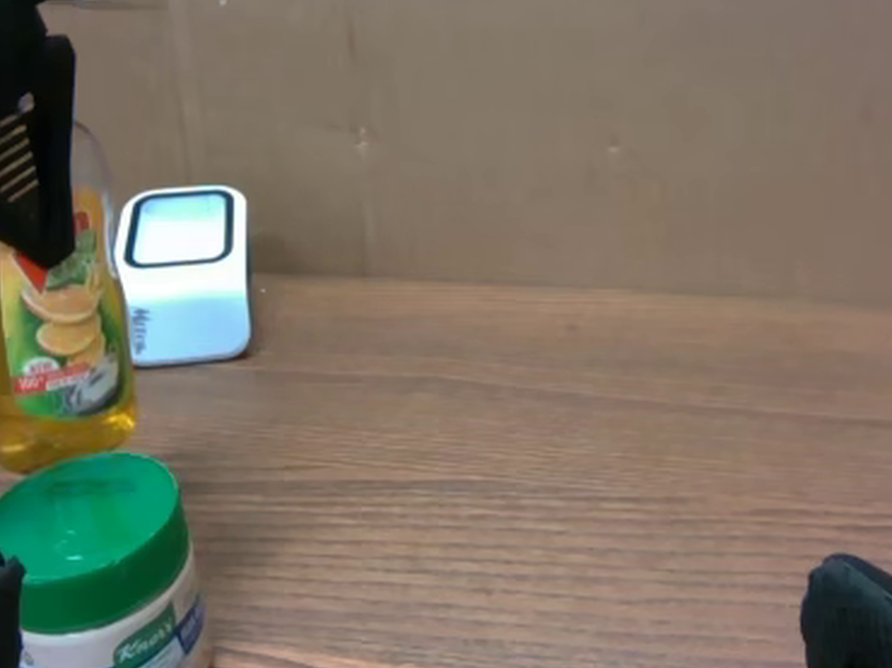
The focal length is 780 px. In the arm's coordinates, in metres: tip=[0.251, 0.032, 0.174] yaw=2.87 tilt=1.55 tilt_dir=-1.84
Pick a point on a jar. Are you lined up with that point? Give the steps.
Jar: pixel (87, 522)
Where the gripper would land if it went straight down: below the image
Gap right in the image ≈ -0.118 m
Gap up in the image ≈ 0.133 m
Image right, in the arm's axes = (cos(yaw), sin(yaw)) = (cos(2.87), sin(2.87)) = (-0.963, 0.268)
Image up, in the arm's axes = (-sin(yaw), cos(yaw)) = (-0.268, -0.963)
Move = gap right × image right + gap up × image up = -0.118 × (-0.963, 0.268) + 0.133 × (-0.268, -0.963) = (0.078, -0.160) m
Goal = tip + move = (0.251, 0.032) + (0.078, -0.160) = (0.329, -0.128) m
Distance to move = √(0.078² + (-0.160)²) = 0.178 m
Lined up (within 0.02 m)? 0.178 ≥ 0.02, so no
